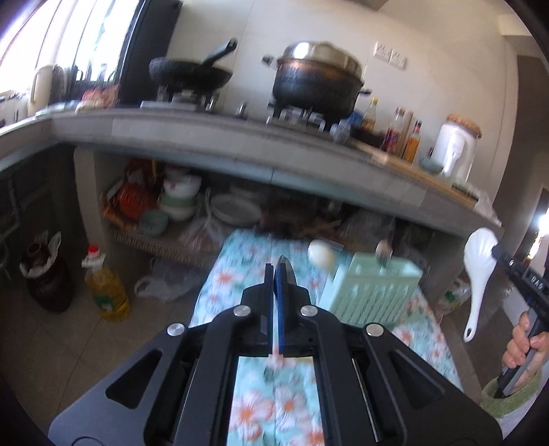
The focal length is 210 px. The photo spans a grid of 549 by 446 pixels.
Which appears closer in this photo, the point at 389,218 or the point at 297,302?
the point at 297,302

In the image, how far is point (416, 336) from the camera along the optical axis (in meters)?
0.34

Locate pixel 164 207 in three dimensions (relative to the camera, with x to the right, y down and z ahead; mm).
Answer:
(-410, -39, 697)

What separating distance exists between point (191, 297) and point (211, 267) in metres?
0.34

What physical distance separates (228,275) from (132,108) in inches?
17.72

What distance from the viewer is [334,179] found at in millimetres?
421

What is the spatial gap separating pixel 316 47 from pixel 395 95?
60.1cm

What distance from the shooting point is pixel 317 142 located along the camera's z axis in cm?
39.1

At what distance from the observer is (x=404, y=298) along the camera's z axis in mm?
327

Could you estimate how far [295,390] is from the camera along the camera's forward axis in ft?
0.74

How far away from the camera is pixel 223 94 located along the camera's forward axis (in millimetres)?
829

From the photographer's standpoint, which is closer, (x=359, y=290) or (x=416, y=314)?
(x=359, y=290)

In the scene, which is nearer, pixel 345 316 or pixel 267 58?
pixel 345 316

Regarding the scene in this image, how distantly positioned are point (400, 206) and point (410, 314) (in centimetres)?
26.8

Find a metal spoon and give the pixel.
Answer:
[287, 269]

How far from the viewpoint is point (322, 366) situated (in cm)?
5.2

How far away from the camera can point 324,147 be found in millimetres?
394

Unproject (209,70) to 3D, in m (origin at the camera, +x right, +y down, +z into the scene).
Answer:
(-0.190, -0.426, 0.477)
